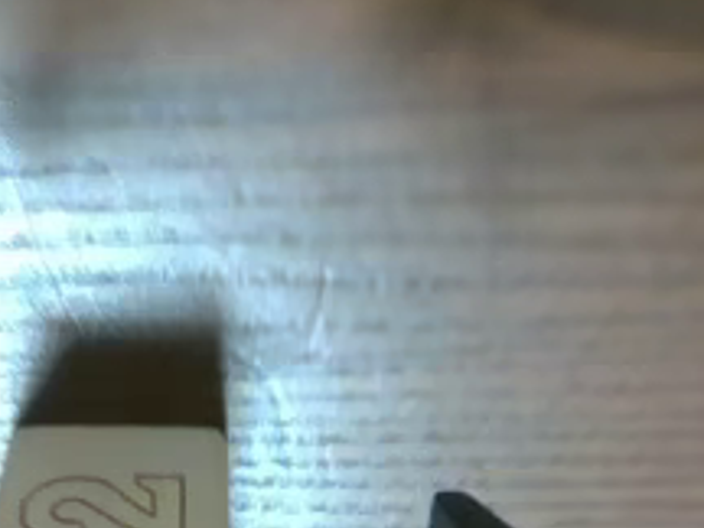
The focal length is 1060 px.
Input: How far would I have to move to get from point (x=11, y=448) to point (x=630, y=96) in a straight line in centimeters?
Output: ~8.8cm
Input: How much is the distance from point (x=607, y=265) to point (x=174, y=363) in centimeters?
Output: 5.5cm or so.
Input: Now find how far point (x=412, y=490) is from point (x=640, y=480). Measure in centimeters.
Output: Straight line: 3.1cm.
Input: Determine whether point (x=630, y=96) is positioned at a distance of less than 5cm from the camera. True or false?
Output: false
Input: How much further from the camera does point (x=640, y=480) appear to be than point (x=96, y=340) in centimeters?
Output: The gap is 2.1cm.
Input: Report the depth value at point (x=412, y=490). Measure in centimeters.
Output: Maybe 15.4cm.
